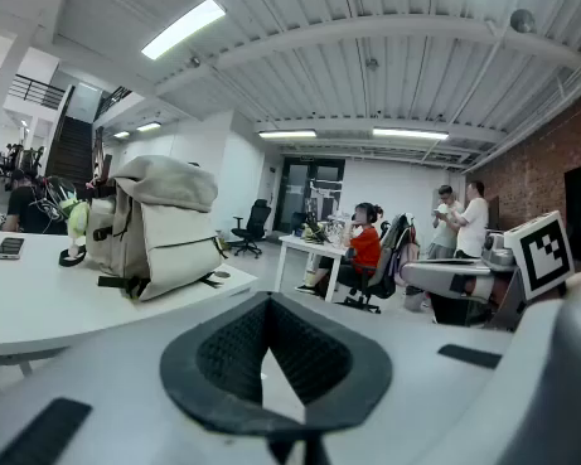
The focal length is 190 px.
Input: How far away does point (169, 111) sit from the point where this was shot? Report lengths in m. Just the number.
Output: 3.29
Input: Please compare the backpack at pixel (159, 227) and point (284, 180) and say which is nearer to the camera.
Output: backpack at pixel (159, 227)
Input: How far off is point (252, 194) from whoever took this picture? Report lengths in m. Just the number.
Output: 4.46
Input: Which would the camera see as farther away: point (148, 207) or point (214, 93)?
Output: point (214, 93)
